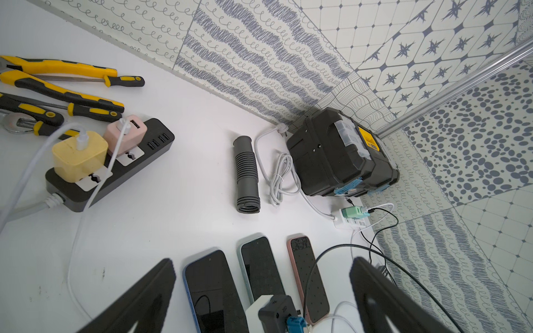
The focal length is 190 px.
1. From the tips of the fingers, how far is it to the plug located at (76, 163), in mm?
roughly 212 mm
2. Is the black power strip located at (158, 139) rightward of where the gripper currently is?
no
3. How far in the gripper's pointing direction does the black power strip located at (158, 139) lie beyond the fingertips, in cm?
21.9 cm more.
